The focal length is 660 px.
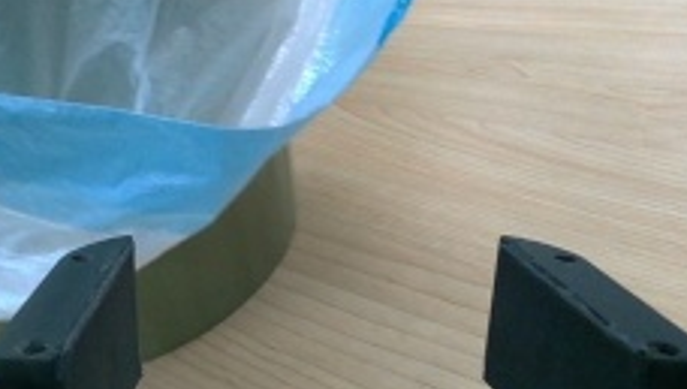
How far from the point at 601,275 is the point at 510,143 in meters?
0.213

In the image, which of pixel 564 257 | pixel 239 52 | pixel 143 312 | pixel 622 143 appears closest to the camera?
pixel 564 257

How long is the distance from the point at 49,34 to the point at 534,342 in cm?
10.8

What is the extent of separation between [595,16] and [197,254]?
0.288 meters

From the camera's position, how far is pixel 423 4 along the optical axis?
1.489 feet

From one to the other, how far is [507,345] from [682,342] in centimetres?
2.9

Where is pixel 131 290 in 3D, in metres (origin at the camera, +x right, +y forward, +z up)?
(-0.032, 0.094, -0.014)

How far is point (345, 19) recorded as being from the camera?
6.68 inches

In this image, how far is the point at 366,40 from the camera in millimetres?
154

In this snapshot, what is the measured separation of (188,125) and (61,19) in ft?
0.130

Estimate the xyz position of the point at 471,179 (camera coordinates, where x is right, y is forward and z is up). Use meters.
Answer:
(0.052, 0.282, 0.006)

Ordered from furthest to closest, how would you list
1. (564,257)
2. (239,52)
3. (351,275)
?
(351,275), (239,52), (564,257)

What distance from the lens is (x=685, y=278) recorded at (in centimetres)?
22.0

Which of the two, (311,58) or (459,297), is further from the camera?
(459,297)

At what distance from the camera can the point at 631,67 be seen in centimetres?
34.0

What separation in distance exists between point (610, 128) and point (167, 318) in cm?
20.3

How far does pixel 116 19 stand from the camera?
136mm

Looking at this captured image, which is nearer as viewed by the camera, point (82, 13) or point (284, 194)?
point (82, 13)

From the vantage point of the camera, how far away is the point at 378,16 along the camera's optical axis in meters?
0.163

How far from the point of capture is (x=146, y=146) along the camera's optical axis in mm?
118

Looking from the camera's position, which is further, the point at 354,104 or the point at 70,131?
the point at 354,104

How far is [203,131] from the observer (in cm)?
11.8

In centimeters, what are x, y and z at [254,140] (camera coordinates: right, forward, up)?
(-1.7, 12.3, 1.0)
